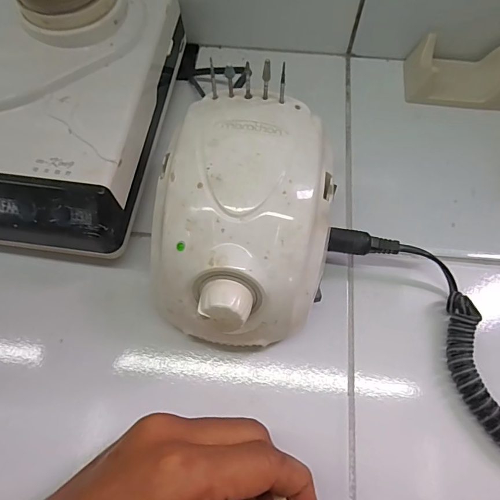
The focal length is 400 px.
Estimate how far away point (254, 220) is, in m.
0.205
